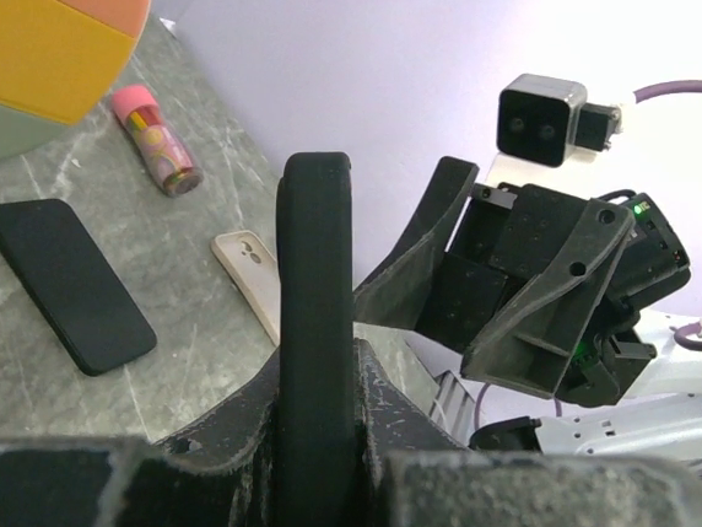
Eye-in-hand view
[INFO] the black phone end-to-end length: 14.8 centimeters.
